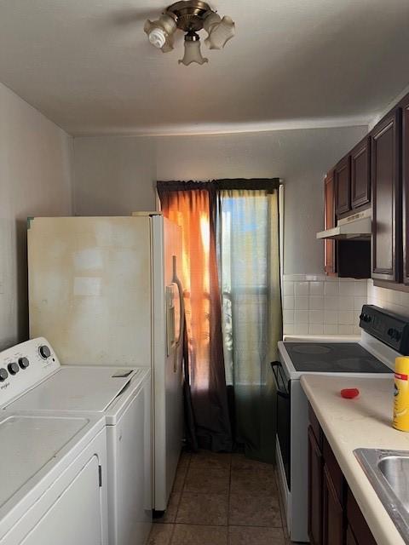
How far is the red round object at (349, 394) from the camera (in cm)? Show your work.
Edge pixels: (340, 393), (359, 393)
Real size ≈ 7.9 cm
Apparent size = 359 - 340 = 19 px
Focal length ≈ 400 px
Depth = focal length * real size / apparent size = 400 * 7.9 / 19 = 166.3 cm
